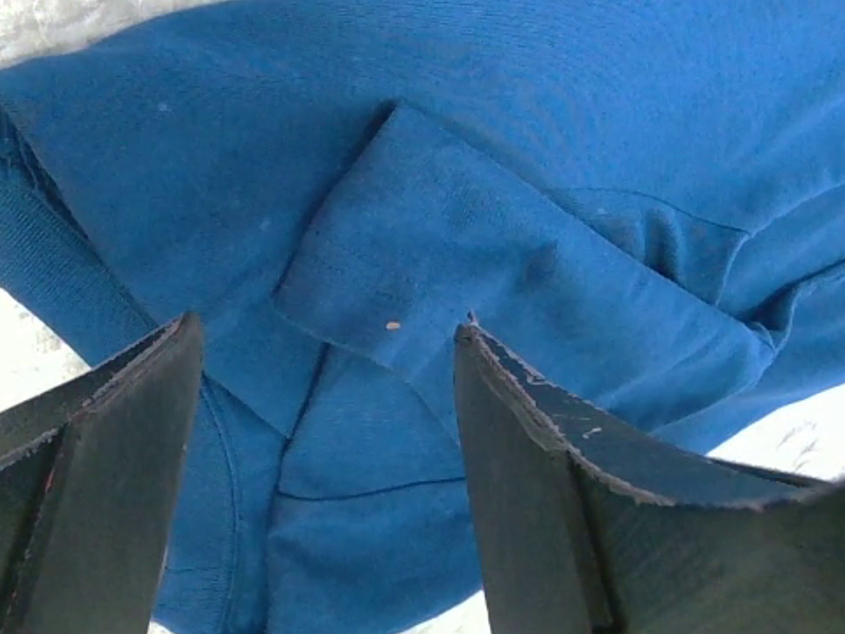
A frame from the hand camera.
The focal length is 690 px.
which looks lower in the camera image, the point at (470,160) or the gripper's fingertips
In the camera image, the gripper's fingertips appear lower than the point at (470,160).
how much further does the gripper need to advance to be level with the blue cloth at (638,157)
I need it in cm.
Roughly 9.5 centimetres.
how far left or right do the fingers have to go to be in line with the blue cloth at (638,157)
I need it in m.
Just about 0.102 metres right.
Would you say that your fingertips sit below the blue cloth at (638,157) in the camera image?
Yes.
